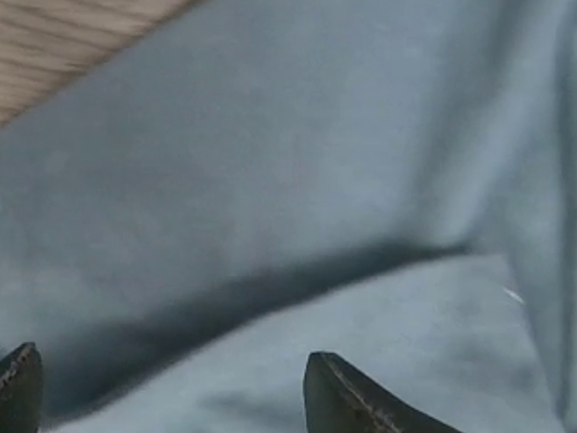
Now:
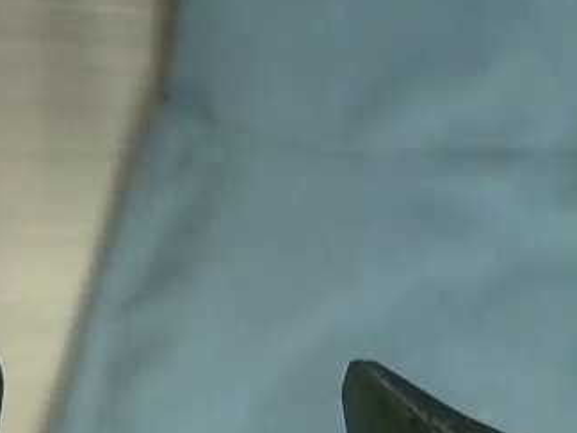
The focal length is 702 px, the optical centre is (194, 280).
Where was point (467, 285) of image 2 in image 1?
out of view
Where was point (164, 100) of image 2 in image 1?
out of view
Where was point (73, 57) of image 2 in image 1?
out of view
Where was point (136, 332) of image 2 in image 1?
out of view
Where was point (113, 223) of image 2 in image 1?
out of view
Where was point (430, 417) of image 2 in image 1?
on the gripper
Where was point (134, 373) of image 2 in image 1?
out of view
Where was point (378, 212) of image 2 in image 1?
out of view
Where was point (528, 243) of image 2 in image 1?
out of view
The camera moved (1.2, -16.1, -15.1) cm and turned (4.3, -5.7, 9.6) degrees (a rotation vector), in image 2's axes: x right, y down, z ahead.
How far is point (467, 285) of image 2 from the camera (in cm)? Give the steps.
Same point in image 1: out of view, so can't triangulate
Estimated depth ≈ 27.2 cm
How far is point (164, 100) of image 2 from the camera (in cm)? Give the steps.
Same point in image 1: out of view, so can't triangulate
Estimated depth ≈ 21.8 cm
